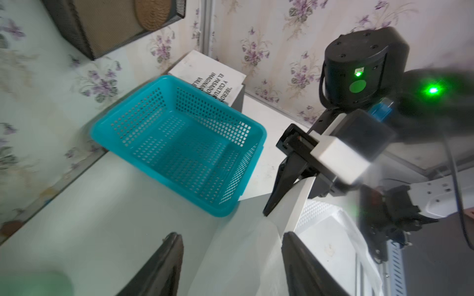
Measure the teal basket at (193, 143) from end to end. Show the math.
Real span ≈ 35.3 cm
Endpoints: (124, 100), (249, 177)
Span in pixels = √((249 - 124)² + (177 - 100)²) = 147 px
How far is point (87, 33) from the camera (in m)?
0.249
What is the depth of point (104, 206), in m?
0.374
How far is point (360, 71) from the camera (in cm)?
16.6
